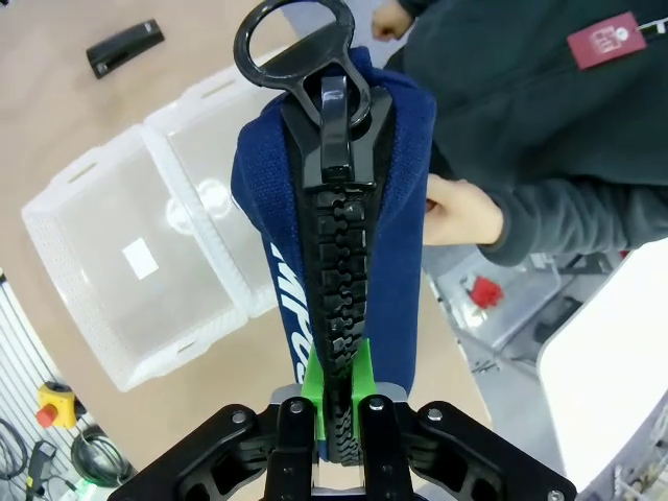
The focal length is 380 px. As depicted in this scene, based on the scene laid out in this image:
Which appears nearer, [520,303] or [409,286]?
[409,286]

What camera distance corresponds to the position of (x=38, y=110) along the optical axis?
429 mm

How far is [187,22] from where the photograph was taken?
0.47m

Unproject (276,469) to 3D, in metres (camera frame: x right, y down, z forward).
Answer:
(-0.014, 0.051, 0.081)

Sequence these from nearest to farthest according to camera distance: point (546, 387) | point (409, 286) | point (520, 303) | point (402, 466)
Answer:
point (402, 466), point (409, 286), point (546, 387), point (520, 303)

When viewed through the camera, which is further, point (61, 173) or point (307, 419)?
point (61, 173)

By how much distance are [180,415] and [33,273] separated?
323 millimetres

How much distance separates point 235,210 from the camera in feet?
1.69

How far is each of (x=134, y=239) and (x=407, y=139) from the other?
492 mm

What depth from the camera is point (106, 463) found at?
0.62 metres

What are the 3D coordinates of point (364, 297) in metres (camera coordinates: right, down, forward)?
(0.008, 0.012, 0.107)

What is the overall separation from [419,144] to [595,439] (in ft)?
3.50

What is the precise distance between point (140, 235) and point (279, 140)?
18.36 inches

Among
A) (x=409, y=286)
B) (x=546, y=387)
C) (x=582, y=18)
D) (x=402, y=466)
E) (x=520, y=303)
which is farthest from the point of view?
(x=520, y=303)

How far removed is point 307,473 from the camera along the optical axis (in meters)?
0.08

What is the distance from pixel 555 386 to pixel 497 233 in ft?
1.76

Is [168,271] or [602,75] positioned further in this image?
[168,271]

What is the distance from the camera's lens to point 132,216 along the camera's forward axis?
48.4 centimetres

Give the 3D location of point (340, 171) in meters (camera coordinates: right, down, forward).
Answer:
(0.001, -0.021, 0.092)

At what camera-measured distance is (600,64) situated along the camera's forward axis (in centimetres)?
28.9

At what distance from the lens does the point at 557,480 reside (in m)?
0.07

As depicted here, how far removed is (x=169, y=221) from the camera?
19.59 inches

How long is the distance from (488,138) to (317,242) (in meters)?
0.47
